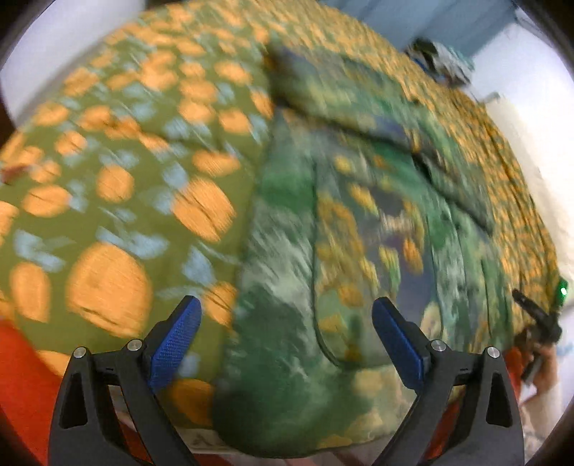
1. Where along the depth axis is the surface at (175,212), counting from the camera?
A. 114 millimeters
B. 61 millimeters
A. 114 millimeters
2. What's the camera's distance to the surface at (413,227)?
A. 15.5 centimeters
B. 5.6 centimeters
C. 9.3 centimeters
A. 15.5 centimeters
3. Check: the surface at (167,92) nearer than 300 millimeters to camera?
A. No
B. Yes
B. Yes
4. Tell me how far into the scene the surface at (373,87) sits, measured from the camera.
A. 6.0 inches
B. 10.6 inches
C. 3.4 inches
B. 10.6 inches
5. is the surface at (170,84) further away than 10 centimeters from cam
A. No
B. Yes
B. Yes
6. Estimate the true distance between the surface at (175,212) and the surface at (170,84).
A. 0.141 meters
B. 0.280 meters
A. 0.141 meters
